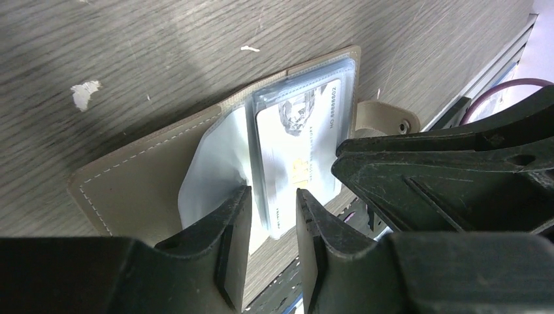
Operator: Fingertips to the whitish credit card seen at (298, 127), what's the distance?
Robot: About 1.5 in from the whitish credit card seen at (298, 127).
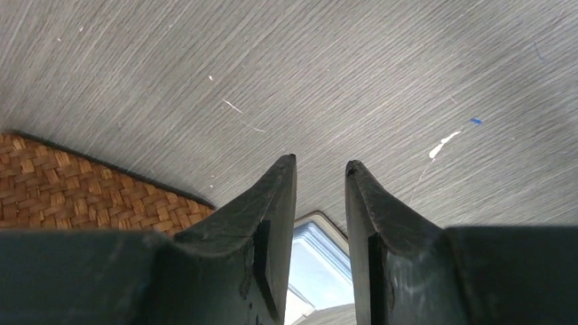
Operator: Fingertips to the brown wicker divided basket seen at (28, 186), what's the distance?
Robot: About 10.1 in from the brown wicker divided basket seen at (28, 186).
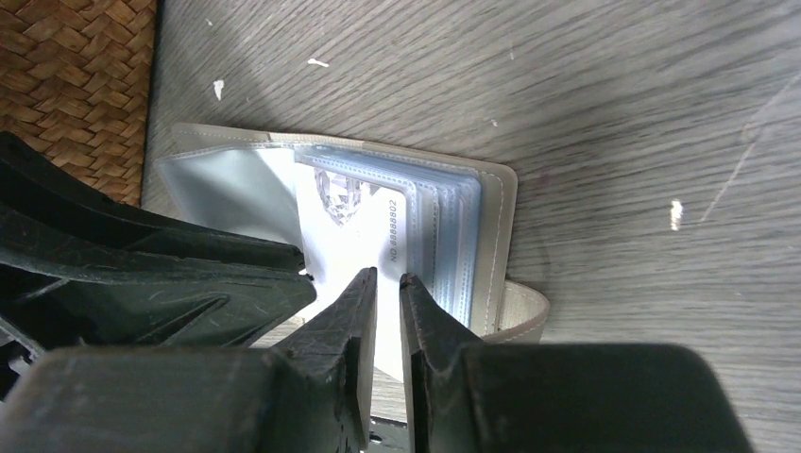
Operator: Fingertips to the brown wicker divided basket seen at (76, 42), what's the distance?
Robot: About 6.3 in from the brown wicker divided basket seen at (76, 42).
